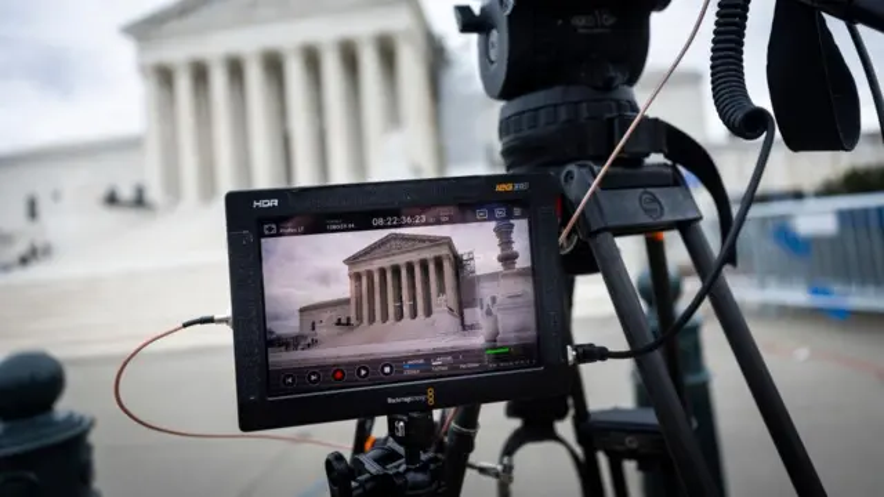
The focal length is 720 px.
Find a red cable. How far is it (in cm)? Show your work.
Location: (183, 432)
Opposite edges: (116, 374), (348, 449)
Size in the image = √((348 - 116)² + (449 - 374)²) = 244 px
True size ≈ 15.3 cm
Depth = focal length · true size / size in the image = 720 · 15.3 / 244 = 45.1 cm
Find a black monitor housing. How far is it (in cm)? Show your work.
Location: (395, 298)
Opposite edges: (232, 315), (564, 279)
Size in the image = √((564 - 232)² + (315 - 279)²) = 334 px
True size ≈ 17.6 cm
Depth = focal length · true size / size in the image = 720 · 17.6 / 334 = 37.9 cm
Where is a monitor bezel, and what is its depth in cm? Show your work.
Location: (377, 395)
Opposite edges: (234, 318), (562, 279)
Size in the image = √((562 - 234)² + (318 - 279)²) = 330 px
True size ≈ 17.2 cm
Depth = focal length · true size / size in the image = 720 · 17.2 / 330 = 37.5 cm
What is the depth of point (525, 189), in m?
0.389
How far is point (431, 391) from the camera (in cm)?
38.0
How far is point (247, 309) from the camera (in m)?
0.362
